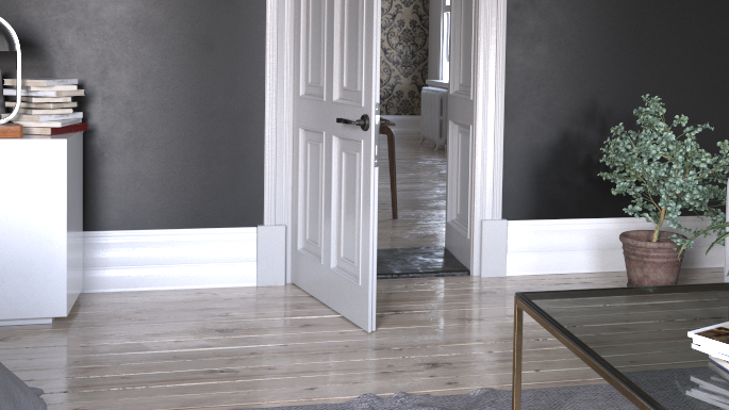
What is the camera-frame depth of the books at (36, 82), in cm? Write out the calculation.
Opposite edges: (4, 83), (78, 83)
Actual span across the view ≈ 37.3 cm
Span in pixels = 78 − 4 = 74 px
Focal length ≈ 940 px
Distance from the camera = focal length × actual span / span in pixels = 940 × 37.3 / 74 = 473.8 cm
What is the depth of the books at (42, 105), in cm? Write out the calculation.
Opposite edges: (5, 105), (78, 104)
Actual span across the view ≈ 36.5 cm
Span in pixels = √((78 − 5)² + (105 − 104)²) = 73 px
Distance from the camera = focal length × actual span / span in pixels = 940 × 36.5 / 73 = 470.0 cm
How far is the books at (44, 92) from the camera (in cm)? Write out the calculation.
Opposite edges: (3, 92), (85, 93)
Actual span across the view ≈ 41.0 cm
Span in pixels = √((85 − 3)² + (93 − 92)²) = 82 px
Distance from the camera = focal length × actual span / span in pixels = 940 × 41.0 / 82 = 470.0 cm
